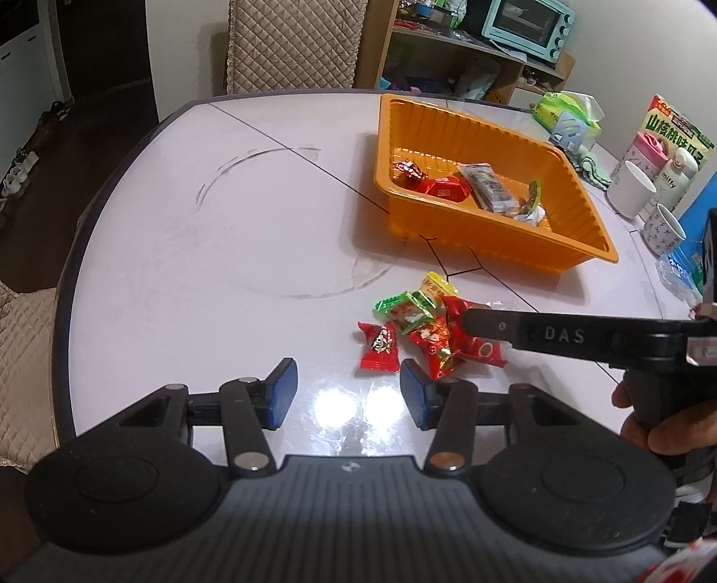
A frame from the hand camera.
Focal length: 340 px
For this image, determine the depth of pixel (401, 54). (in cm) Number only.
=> 119.3
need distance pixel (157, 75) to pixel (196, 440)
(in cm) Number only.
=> 135.6
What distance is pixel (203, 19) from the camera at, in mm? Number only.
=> 842
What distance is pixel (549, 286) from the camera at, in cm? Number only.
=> 32.3
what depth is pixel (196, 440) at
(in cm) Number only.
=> 18.9
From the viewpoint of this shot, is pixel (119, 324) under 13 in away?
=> Yes
